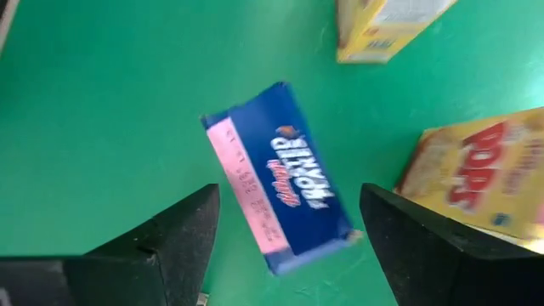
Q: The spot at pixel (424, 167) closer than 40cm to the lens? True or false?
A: True.
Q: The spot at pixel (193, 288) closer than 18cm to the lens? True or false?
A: True.
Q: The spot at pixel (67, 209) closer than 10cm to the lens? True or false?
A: False.
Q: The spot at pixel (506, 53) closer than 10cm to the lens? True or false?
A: False.
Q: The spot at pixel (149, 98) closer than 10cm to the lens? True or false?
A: False.
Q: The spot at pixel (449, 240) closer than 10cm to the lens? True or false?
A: True.
